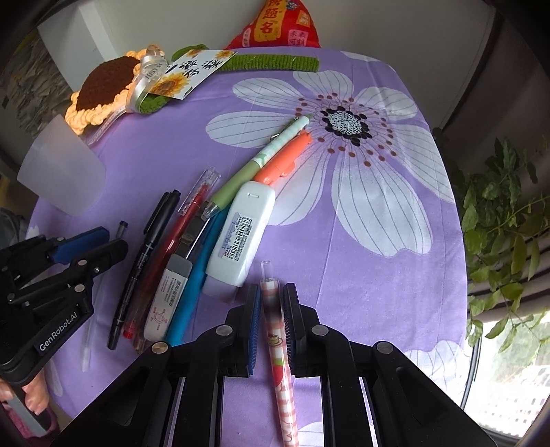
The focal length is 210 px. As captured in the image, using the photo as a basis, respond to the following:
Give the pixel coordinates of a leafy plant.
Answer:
(502, 206)

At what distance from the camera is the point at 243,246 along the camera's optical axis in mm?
124

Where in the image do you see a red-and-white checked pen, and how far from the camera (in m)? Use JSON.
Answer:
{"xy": [279, 358], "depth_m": 0.108}

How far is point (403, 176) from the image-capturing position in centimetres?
15.3

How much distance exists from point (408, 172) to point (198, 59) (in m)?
0.29

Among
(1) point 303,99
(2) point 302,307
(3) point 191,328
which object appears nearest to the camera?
(2) point 302,307

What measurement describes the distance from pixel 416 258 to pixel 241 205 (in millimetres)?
129

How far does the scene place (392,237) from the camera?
0.445 feet

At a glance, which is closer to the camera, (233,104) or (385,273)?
(385,273)

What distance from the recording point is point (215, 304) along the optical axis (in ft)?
0.42

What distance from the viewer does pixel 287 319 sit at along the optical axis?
3.59 inches

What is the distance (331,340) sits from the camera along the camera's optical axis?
0.234 ft

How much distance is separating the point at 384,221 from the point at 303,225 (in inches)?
2.41

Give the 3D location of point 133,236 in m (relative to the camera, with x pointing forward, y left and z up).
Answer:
(0.149, 0.117, -0.001)

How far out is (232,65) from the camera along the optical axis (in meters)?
0.21

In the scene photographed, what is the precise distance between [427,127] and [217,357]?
0.28m

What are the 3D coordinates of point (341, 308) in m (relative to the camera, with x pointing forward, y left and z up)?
(0.122, -0.043, -0.046)

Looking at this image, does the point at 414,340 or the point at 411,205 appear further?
the point at 411,205

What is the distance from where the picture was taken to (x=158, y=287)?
0.386ft
